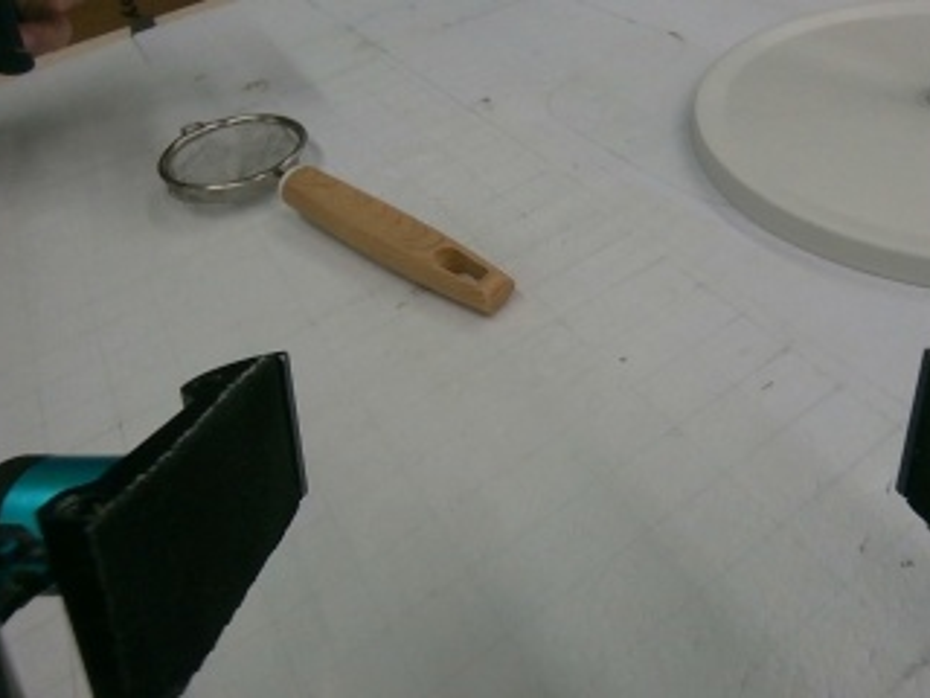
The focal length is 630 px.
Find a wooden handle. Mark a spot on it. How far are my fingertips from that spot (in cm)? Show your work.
Where the fingertips would meet: at (580, 385), depth: about 11.2 cm
Wooden handle: at (379, 231), depth: about 23.9 cm
Ahead = object depth - fingertip depth = 23.9 - 11.2 = 12.7 cm
Right of the fingertips: about -6.6 cm
Down from the fingertips: about -5.1 cm
Distance = sqrt(ahead^2 + right^2 + down^2) = sqrt(12.7^2 + (-6.6)^2 + (-5.1)^2) = 15.2 cm
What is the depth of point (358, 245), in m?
0.248
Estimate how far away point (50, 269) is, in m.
0.282
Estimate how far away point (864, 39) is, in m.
0.303
